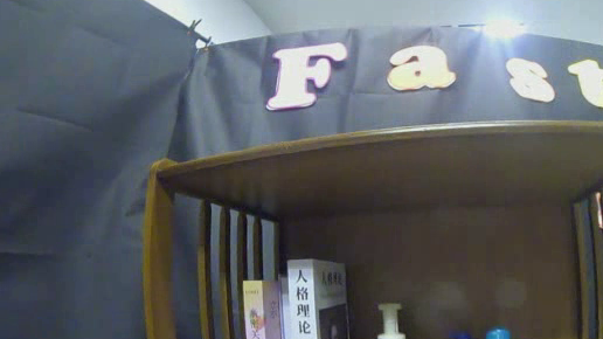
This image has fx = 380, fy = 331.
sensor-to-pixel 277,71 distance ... 1.52 m
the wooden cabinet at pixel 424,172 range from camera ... 0.44 m
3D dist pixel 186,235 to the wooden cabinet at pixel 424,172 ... 0.74 m
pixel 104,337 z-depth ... 0.76 m
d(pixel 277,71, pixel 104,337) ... 1.21 m
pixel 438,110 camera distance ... 1.29 m
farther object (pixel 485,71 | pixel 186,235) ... pixel 485,71
